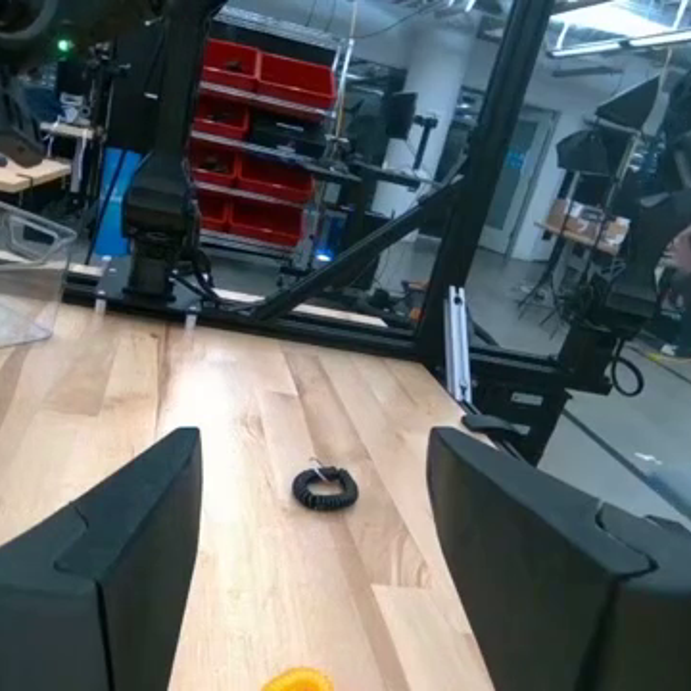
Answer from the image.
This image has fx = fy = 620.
Compared with the jaws, is the black spring keychain on the left or the right?
Right.
How far is the black spring keychain in front of your fingers, counting only the gripper's forward direction?
Approx. 28.7cm.
